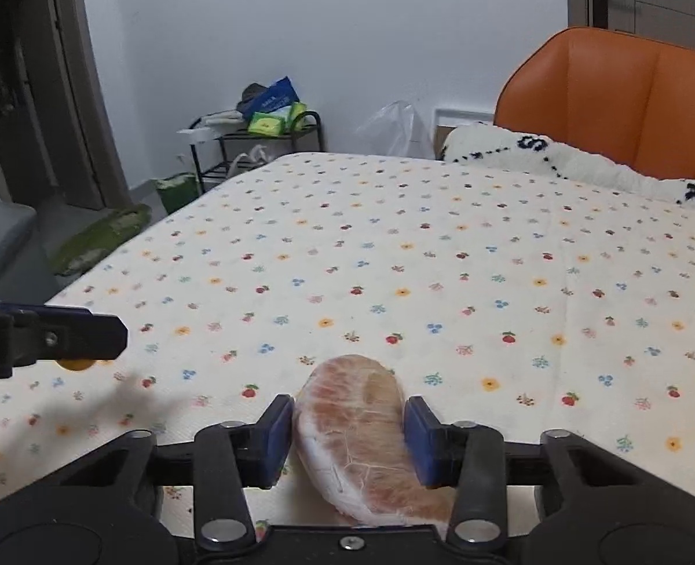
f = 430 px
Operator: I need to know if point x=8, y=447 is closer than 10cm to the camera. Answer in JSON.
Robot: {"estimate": false}
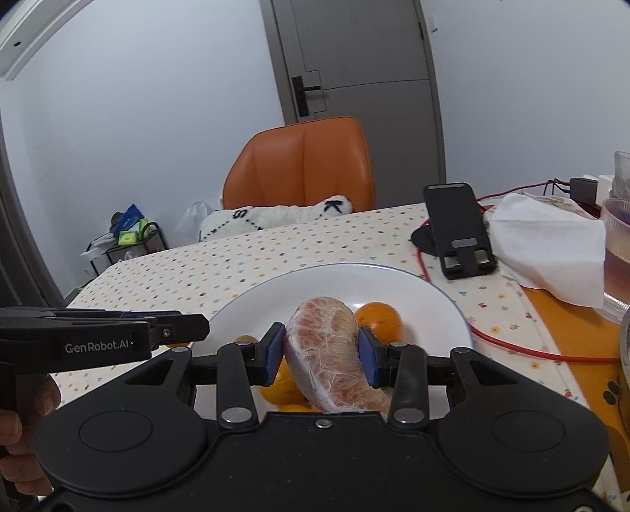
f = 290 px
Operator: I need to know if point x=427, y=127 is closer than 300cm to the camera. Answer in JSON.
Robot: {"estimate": true}
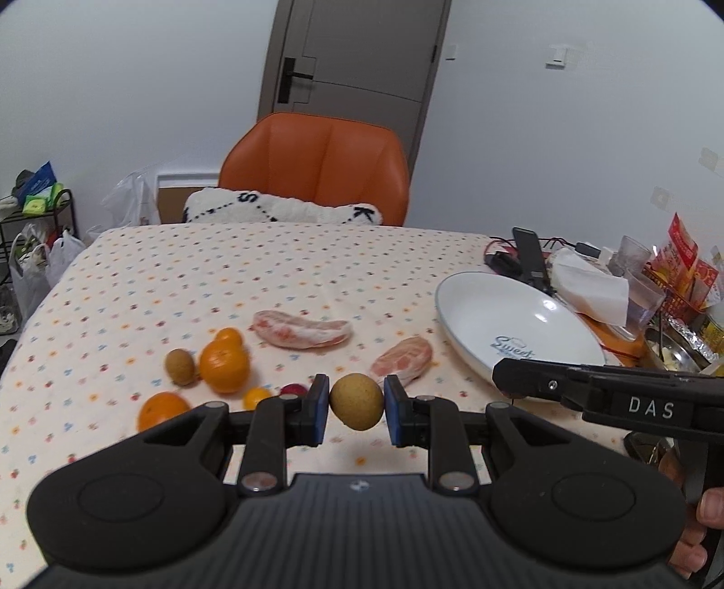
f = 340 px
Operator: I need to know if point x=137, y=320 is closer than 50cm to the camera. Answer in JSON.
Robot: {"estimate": true}
